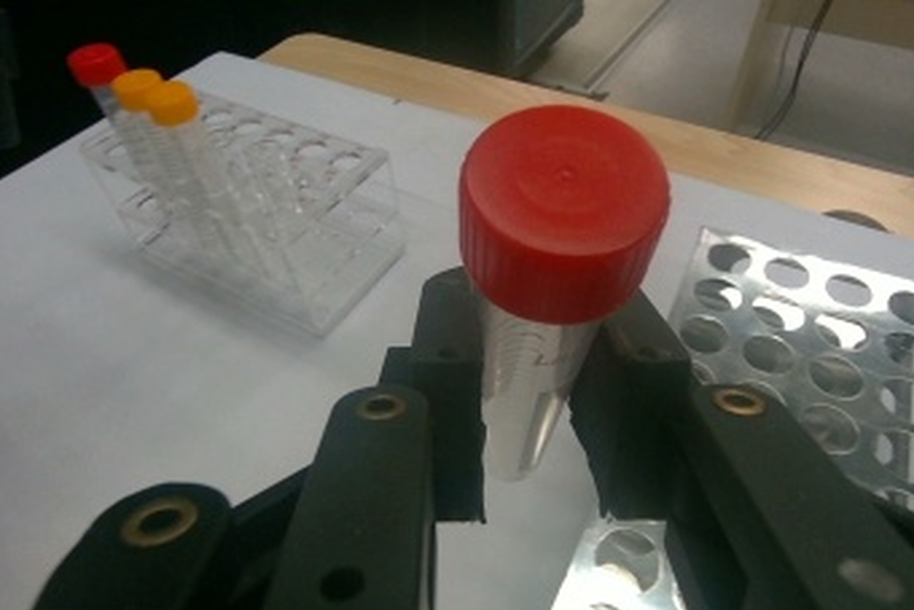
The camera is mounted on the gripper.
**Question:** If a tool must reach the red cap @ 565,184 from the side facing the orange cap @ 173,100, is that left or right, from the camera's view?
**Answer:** Left

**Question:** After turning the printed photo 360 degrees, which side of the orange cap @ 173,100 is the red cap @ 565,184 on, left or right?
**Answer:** Right

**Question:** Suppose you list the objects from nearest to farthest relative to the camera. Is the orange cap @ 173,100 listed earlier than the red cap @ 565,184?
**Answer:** No

